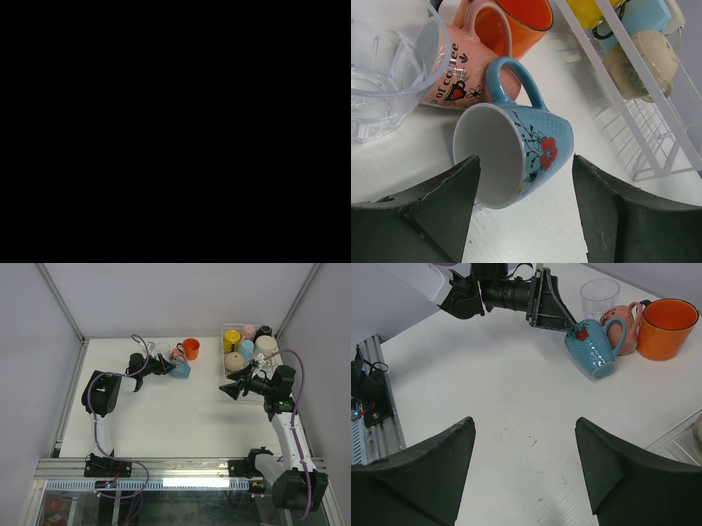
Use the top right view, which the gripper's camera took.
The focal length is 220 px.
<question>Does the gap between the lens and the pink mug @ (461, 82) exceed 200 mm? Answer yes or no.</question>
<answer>No</answer>
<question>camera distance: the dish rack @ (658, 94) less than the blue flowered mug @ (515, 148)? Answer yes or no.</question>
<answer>No</answer>
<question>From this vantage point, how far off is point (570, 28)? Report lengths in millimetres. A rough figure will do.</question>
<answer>447 mm</answer>
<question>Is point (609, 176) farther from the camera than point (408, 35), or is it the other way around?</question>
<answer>Point (408, 35)</answer>
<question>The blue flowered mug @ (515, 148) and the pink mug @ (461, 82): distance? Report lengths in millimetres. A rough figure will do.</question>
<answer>68 mm</answer>
